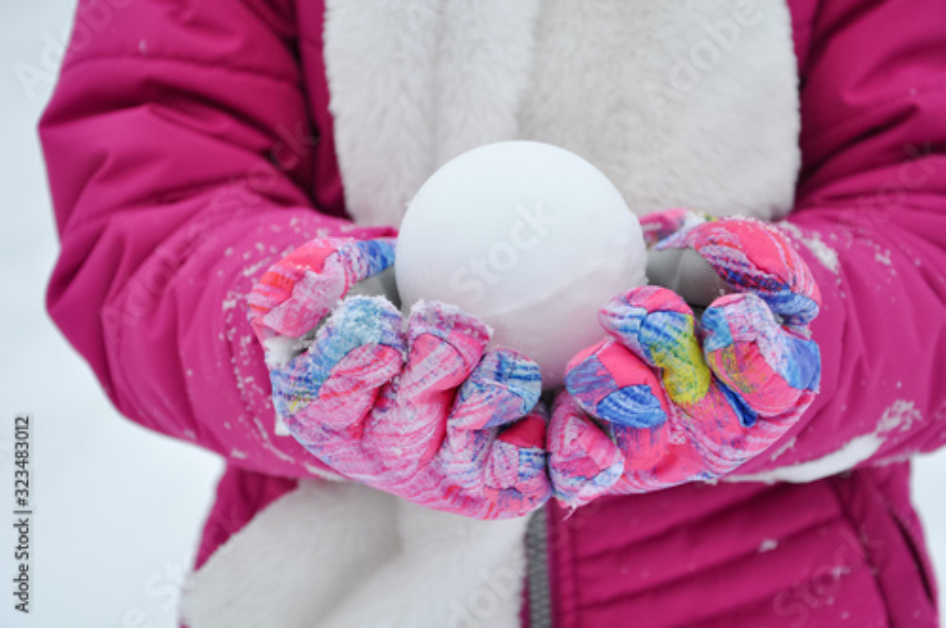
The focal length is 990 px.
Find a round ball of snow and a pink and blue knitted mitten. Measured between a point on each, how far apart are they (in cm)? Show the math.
Round ball of snow: at (523, 248), depth ≈ 37.7 cm
Pink and blue knitted mitten: at (398, 386), depth ≈ 34.9 cm
Difference across the image ≈ 6.8 cm
Depth difference = 37.7 − 34.9 = 2.8 cm
Total distance = √(difference across the image² + depth difference²) = √(6.8² + 2.8²) = 7.4 cm
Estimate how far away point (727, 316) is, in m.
0.338
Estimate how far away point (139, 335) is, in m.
0.504
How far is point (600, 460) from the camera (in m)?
0.351
